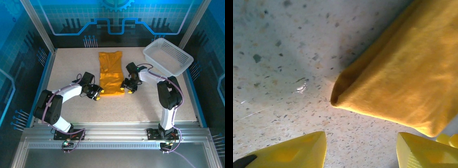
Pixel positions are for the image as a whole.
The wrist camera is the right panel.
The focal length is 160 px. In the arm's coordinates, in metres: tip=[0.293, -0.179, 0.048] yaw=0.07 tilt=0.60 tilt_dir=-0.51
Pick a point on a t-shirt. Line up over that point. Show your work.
T-shirt: pixel (411, 74)
Going straight down, the gripper lands at: (336, 97)
Error right in the image ≈ 0.050 m
Error up in the image ≈ 0.015 m
Image right, in the arm's axes = (cos(yaw), sin(yaw)) = (cos(0.07), sin(0.07)) = (0.998, 0.070)
Image up, in the arm's axes = (-sin(yaw), cos(yaw)) = (-0.070, 0.998)
Move = error right × image right + error up × image up = 0.050 × (0.998, 0.070) + 0.015 × (-0.070, 0.998) = (0.049, 0.018) m
Goal = tip + move = (0.293, -0.179) + (0.049, 0.018) = (0.342, -0.161) m
Length of the move = √(0.049² + 0.018²) = 0.052 m
Lined up to begin with (within 0.02 m)? 0.052 ≥ 0.02, so no
